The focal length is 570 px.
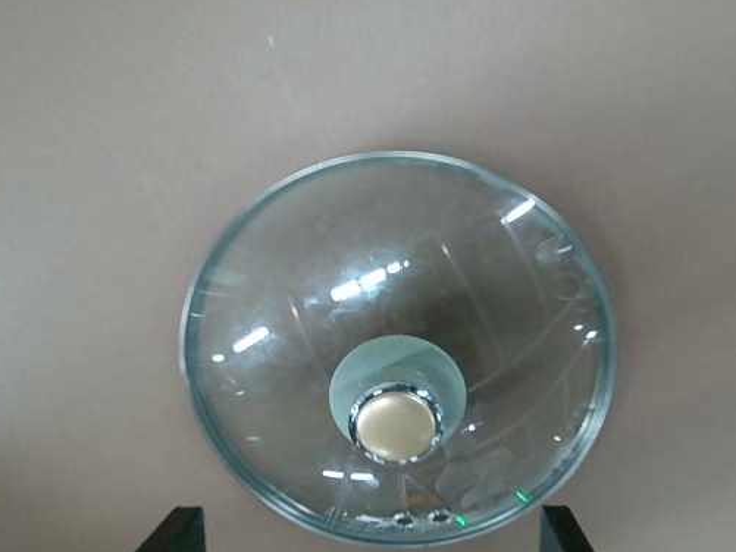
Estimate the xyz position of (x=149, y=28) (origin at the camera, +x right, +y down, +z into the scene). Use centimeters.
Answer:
(-10.5, -11.9, 28.8)

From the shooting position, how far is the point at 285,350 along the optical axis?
329mm

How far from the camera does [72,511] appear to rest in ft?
1.219

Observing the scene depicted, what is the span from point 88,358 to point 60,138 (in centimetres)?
12.4

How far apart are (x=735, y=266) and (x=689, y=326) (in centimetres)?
4.0

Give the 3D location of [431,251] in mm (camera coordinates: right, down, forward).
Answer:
(34, -13, 306)

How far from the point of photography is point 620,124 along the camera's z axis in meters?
0.280

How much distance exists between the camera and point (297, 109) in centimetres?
29.2

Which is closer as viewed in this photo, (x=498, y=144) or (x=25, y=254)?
(x=498, y=144)

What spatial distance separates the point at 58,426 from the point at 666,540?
1.275 ft

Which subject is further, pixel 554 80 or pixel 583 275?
pixel 583 275

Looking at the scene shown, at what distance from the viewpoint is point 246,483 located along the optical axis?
34.0 cm

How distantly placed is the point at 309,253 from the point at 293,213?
0.023 m

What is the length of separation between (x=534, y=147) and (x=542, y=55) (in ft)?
0.143

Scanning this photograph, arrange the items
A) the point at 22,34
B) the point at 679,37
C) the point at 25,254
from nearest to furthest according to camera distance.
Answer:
the point at 679,37 → the point at 22,34 → the point at 25,254

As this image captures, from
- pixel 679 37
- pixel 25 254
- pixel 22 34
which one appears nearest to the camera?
pixel 679 37

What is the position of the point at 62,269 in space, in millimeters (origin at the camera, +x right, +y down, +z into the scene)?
(-168, -3, 326)

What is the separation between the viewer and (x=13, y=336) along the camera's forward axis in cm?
34.0

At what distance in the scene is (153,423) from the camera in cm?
34.9

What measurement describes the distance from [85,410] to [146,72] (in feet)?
0.653

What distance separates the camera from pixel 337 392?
27.6cm

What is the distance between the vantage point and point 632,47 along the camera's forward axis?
10.65 inches

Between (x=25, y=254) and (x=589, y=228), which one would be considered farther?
(x=25, y=254)
